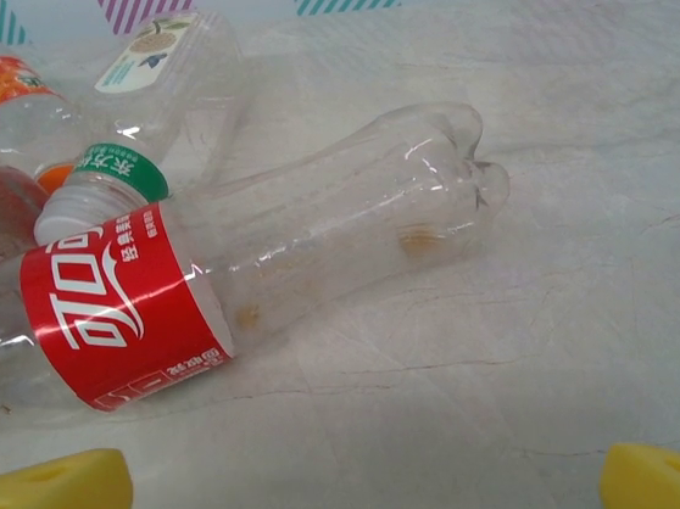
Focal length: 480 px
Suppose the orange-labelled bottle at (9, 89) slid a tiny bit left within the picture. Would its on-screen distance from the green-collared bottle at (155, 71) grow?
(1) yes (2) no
1
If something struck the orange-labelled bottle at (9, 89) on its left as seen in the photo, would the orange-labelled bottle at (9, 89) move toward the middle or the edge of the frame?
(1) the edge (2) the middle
2
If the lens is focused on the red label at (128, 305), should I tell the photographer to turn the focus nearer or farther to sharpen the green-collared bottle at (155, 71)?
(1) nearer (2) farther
2
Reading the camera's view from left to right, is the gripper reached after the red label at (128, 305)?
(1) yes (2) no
1
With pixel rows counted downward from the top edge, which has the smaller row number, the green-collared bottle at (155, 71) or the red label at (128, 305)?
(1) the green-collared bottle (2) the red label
1
